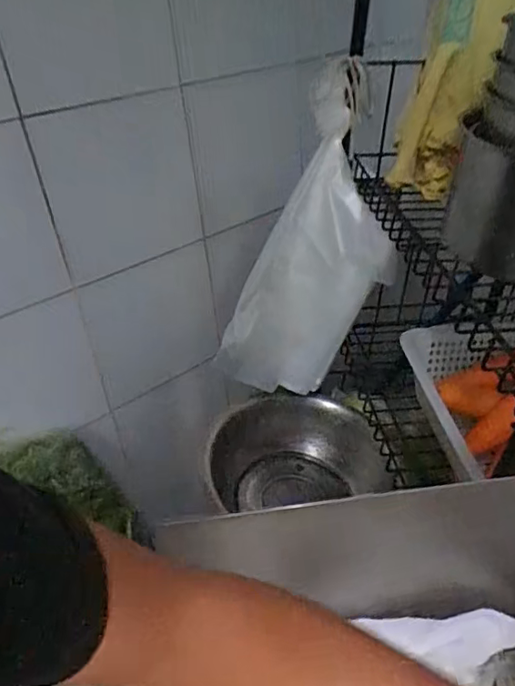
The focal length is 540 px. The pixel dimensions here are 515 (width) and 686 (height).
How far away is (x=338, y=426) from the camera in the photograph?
870 millimetres

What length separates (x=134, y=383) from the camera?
119.3 cm

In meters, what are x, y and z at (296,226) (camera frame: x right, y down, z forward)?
(0.053, -0.158, 0.736)

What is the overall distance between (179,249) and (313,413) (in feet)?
1.515

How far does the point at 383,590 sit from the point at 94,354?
0.820 metres

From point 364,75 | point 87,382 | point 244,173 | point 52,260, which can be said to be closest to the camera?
point 364,75

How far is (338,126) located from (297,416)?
436mm

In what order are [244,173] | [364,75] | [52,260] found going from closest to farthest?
[364,75], [244,173], [52,260]

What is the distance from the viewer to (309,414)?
34.22 inches

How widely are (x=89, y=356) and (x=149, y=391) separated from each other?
15.1 centimetres

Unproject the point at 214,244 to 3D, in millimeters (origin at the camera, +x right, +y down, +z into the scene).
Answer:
(-91, -209, 1146)

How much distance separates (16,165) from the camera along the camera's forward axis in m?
0.864

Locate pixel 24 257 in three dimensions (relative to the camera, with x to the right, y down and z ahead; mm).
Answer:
(-433, -160, 1005)

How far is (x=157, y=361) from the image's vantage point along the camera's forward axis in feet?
3.851

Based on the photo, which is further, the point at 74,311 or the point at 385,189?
the point at 74,311

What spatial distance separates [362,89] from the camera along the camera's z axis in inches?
26.84

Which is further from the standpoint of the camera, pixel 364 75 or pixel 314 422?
pixel 314 422

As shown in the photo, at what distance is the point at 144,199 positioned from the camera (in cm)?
92.9

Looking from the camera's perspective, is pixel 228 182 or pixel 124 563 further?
pixel 228 182

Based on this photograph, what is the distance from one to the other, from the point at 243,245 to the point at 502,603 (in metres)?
0.859

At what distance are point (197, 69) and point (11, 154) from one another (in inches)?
21.61

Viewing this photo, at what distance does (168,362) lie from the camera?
3.824 ft

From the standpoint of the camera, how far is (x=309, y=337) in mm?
796
